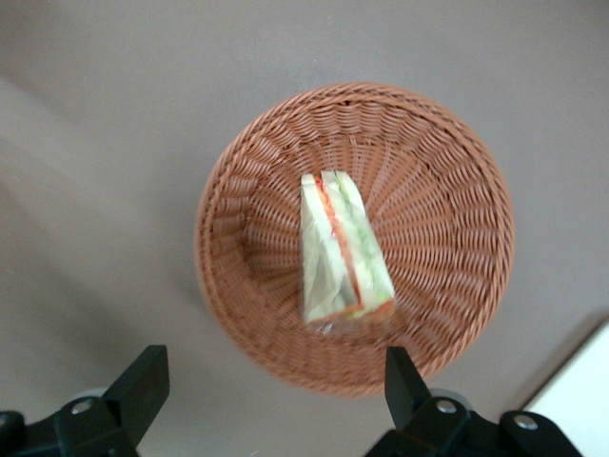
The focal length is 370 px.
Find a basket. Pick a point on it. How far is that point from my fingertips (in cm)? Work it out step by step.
Where the fingertips would meet: at (279, 351), depth: about 16.3 cm
Basket: at (448, 170), depth: about 35.3 cm
Forward = object depth - fingertip depth = 35.3 - 16.3 = 19.0 cm
Right of the fingertips: about 14.8 cm
Down from the fingertips: about -11.2 cm
Distance = sqrt(forward^2 + right^2 + down^2) = sqrt(19.0^2 + 14.8^2 + (-11.2)^2) = 26.6 cm
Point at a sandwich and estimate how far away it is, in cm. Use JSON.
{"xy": [343, 252], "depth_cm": 29.0}
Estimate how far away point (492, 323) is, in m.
0.397
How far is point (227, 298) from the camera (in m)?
0.360
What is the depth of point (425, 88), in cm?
36.2
